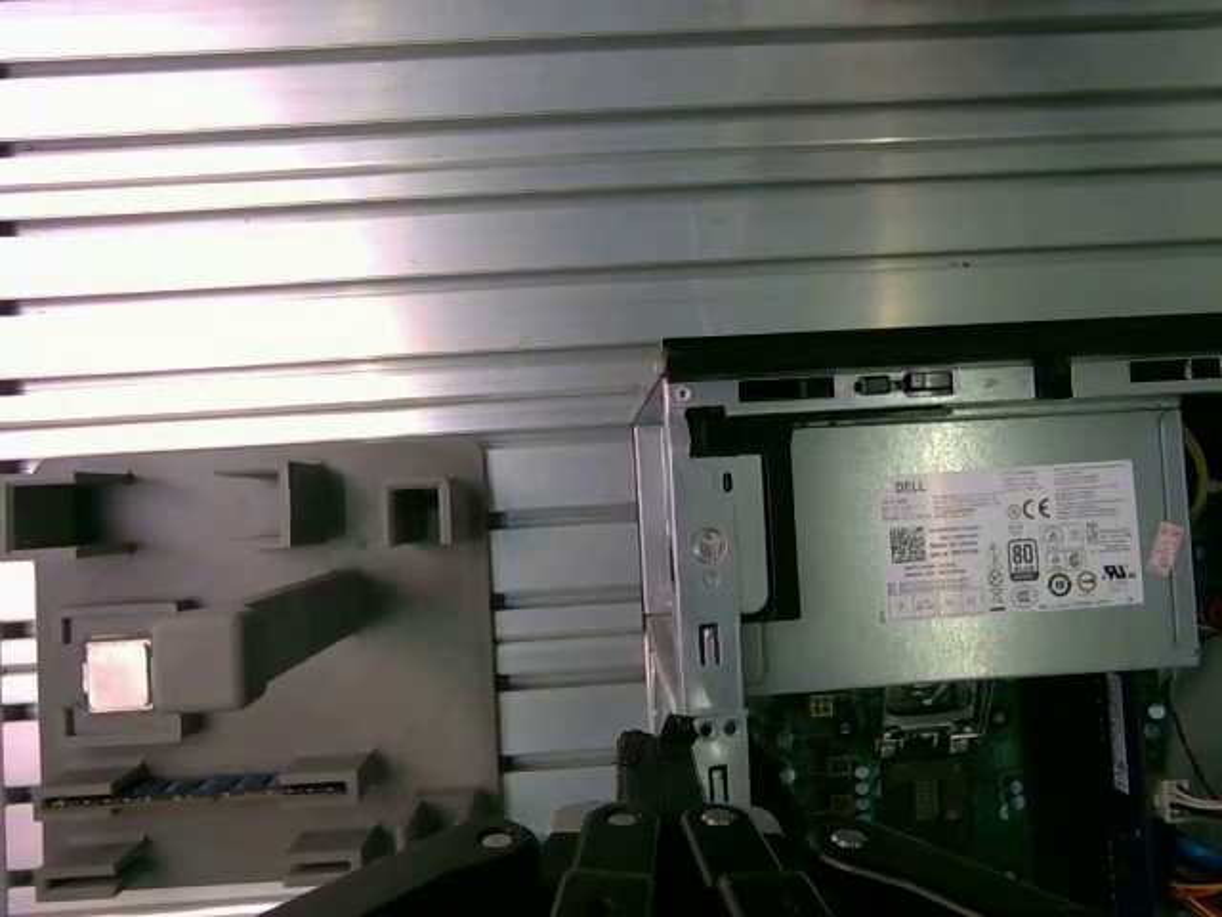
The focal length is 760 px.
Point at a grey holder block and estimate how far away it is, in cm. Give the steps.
Location: (308, 488)
Edge pixels: (277, 466), (289, 548)
Size in the image = sqrt((289 - 277)^2 + (548 - 466)^2) = 83 px
Physical size ≈ 3.6 cm
Distance from the camera = focal length * physical size / size in the image = 760 * 3.6 / 83 = 33.0 cm
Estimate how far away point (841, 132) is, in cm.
38.5
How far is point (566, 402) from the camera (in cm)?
37.8
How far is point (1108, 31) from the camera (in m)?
0.39
